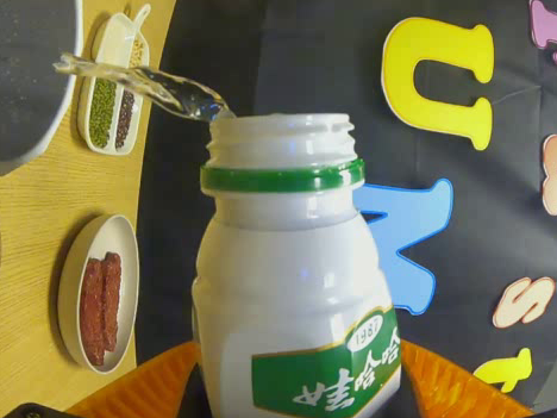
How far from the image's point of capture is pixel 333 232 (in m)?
0.085

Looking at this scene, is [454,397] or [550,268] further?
[550,268]

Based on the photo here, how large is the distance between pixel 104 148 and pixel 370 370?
340 millimetres

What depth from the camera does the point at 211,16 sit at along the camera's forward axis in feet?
1.957

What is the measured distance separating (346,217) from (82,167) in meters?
0.313

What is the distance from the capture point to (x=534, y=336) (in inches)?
29.60

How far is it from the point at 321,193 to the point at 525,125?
2.559ft

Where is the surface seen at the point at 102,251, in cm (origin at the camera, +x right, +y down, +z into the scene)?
(-17.2, 5.0, 35.4)

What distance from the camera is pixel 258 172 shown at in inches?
3.14

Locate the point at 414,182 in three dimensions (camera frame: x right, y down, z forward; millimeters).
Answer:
(243, -52, 667)

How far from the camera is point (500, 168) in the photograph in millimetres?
672

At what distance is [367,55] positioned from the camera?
2.048 feet

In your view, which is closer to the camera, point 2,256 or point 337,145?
point 337,145

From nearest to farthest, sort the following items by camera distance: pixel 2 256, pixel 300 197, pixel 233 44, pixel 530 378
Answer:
pixel 300 197 < pixel 2 256 < pixel 233 44 < pixel 530 378

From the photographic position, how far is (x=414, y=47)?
2.050ft

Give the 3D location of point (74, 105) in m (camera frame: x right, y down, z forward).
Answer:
(-0.175, -0.097, 0.290)

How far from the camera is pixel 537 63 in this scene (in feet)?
2.100

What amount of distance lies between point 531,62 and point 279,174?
84.1 cm

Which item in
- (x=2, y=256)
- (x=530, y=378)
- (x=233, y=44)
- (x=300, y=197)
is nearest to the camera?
(x=300, y=197)

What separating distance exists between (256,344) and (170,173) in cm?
58.0

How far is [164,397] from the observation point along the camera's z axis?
97 millimetres

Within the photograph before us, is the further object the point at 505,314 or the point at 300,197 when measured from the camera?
the point at 505,314
